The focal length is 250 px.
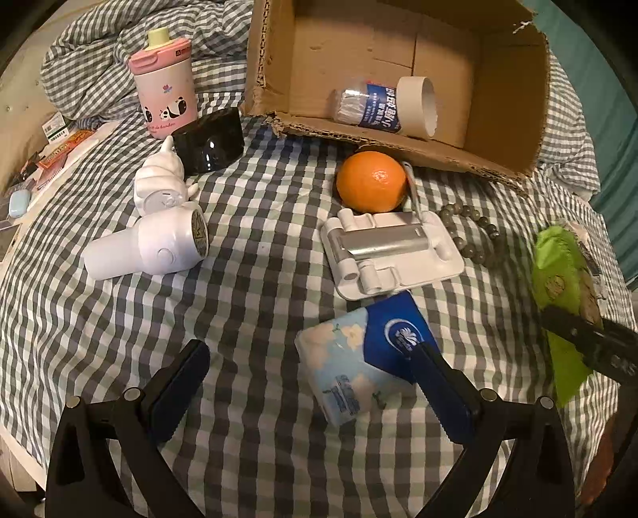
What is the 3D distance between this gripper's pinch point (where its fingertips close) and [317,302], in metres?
0.03

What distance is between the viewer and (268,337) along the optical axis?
13.8 centimetres

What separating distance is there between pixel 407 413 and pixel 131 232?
203mm

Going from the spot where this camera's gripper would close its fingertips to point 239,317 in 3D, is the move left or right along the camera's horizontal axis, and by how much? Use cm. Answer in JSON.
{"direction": "left", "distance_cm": 4.3}

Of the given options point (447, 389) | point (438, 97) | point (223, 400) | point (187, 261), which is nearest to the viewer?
point (447, 389)

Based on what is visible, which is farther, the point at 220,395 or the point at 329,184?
the point at 329,184

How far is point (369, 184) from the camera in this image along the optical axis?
6.40 inches

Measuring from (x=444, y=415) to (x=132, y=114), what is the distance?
50.9 cm

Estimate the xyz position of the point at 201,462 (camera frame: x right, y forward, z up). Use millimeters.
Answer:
(-57, 91, -100)

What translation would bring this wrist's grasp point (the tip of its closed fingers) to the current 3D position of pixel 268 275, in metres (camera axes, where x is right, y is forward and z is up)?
(-0.027, 0.027, 0.033)

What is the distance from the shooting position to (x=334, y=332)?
0.387 ft

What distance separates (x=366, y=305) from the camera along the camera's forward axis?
0.504 feet

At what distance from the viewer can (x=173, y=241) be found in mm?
127

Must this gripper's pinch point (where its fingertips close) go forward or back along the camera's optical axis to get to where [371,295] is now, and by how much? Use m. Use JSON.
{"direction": "forward", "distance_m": 0.022}

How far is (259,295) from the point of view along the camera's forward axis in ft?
0.49

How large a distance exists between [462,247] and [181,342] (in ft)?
0.73

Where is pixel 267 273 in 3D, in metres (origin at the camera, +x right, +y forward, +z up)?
(-0.028, 0.158, -0.001)

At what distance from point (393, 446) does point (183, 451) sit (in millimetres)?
118

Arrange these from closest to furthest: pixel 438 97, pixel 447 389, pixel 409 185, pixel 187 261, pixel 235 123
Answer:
pixel 447 389
pixel 187 261
pixel 409 185
pixel 235 123
pixel 438 97

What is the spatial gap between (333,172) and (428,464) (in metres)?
0.24

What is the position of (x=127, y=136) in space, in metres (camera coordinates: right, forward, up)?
(-0.262, 0.237, 0.194)

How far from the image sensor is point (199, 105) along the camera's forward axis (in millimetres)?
292

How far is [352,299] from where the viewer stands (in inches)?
5.98

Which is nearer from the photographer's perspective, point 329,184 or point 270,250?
point 270,250

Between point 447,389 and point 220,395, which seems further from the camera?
point 220,395

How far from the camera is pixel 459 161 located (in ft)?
0.57

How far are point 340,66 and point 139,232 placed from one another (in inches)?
11.78
